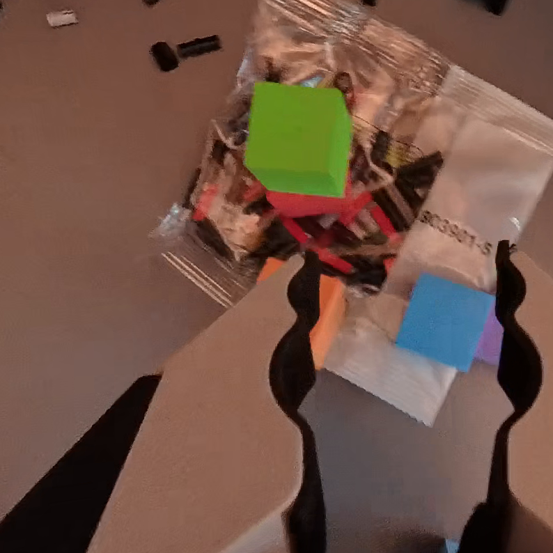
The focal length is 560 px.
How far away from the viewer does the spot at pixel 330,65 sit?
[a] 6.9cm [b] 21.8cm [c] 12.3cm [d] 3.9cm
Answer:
b
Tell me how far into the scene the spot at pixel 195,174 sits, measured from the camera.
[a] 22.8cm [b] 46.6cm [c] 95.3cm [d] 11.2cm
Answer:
a
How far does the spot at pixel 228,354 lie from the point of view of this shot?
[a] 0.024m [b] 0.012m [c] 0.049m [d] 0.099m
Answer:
d
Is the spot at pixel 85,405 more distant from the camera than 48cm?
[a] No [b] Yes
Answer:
a
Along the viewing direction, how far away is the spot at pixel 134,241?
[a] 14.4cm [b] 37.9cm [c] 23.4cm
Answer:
c
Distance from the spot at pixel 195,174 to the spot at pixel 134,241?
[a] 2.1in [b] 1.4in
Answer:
b
